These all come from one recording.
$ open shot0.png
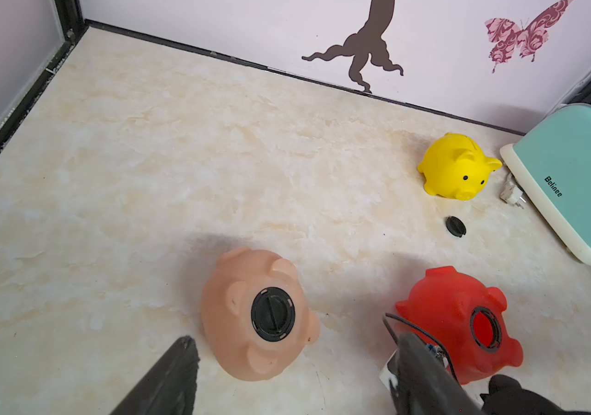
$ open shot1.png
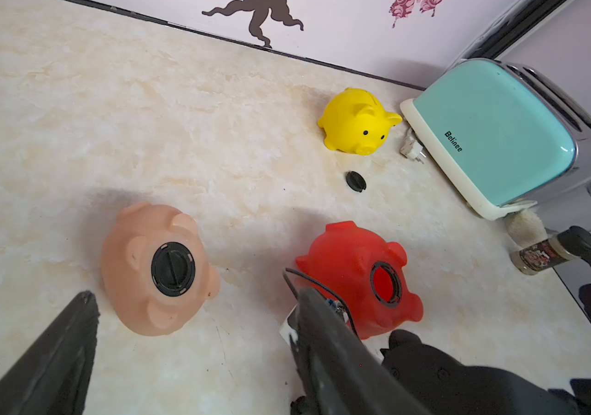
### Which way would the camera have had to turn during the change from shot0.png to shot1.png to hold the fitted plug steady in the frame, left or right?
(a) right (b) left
(b)

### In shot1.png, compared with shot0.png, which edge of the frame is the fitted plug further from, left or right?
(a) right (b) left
(a)

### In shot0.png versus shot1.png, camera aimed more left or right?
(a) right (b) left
(b)

